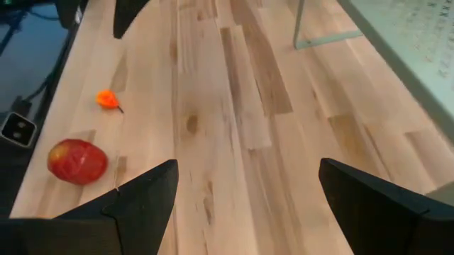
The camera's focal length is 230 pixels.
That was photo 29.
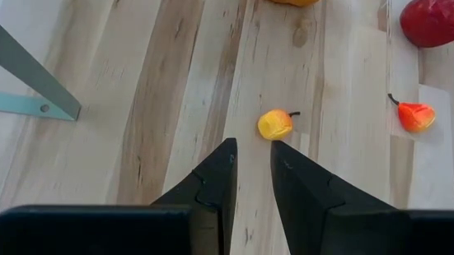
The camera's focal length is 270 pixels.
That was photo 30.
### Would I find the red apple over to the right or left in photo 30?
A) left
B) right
B

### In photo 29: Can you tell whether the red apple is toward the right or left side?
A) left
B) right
A

